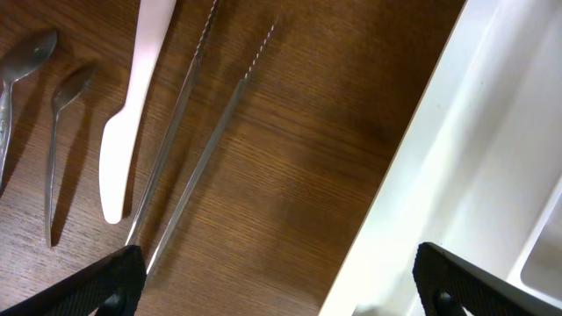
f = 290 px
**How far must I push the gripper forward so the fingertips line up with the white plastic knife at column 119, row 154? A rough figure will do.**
0.11 meters

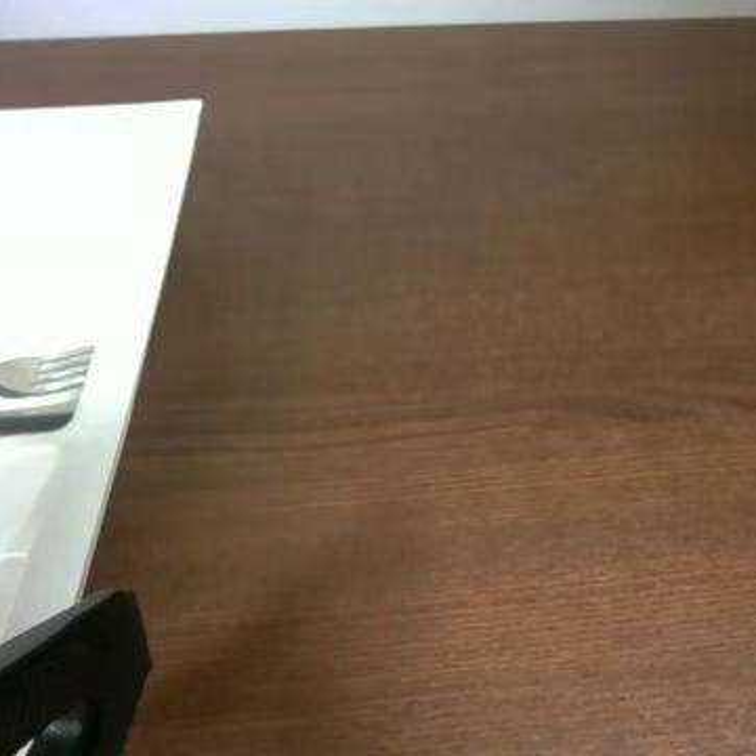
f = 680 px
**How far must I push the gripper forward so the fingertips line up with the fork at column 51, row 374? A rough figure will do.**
0.19 meters

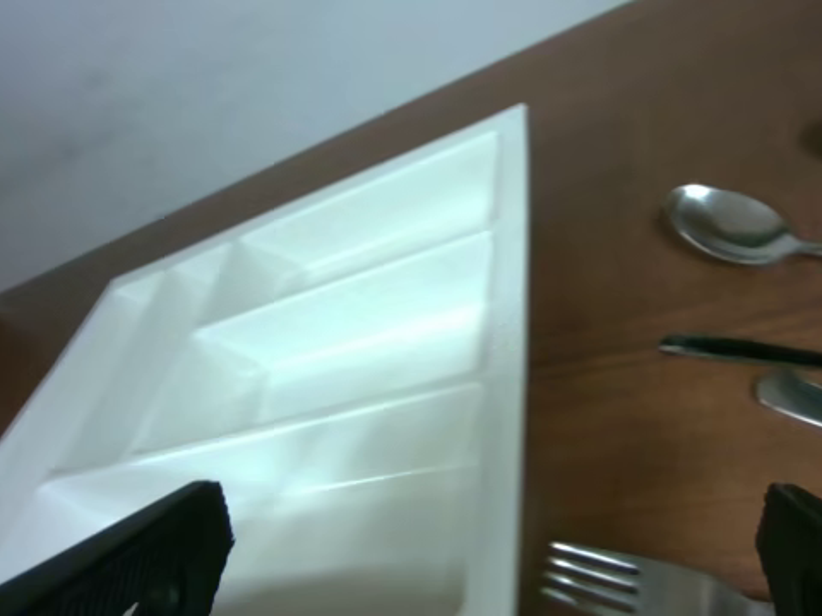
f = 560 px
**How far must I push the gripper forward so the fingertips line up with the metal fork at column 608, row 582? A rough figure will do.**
0.08 meters

